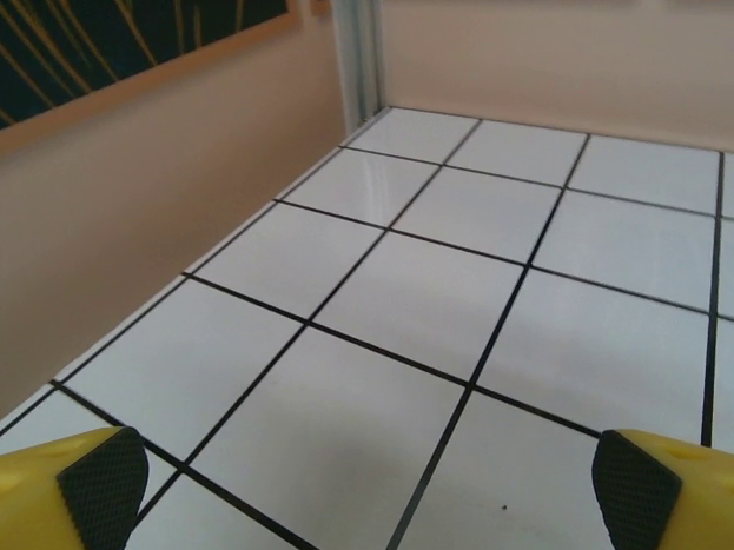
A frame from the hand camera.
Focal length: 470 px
Please report the distance between the lens and the surface at (323, 517). Measure in meters. Answer in a sentence.
Answer:
I'd estimate 0.190 metres.
How far away does the surface at (403, 337) sit from the point where this was shot? Measure in meters. Answer in a sentence.
Answer:
The depth is 0.260 metres.
Camera-to-surface at (304, 118) range? Measure in meters. Tell me briefly.
Answer:
0.453 metres from the camera.
depth of the surface at (432, 384)
Measure in meters. Tell me briefly.
Answer:
Around 0.235 metres.
Estimate the real-world distance between the surface at (403, 337) and the surface at (304, 118). Measure in meters. Tell me briefly.
Answer:
0.280 metres or so.
Please tell me whether the surface at (448, 435) or the surface at (265, 327) is farther from the camera. Answer in a sentence.
Answer:
The surface at (265, 327), it's more distant.
How far is the surface at (473, 396) from where the picture was taken? Measure in meters. Answer in a sentence.
Answer:
The surface at (473, 396) sits about 0.228 metres away.
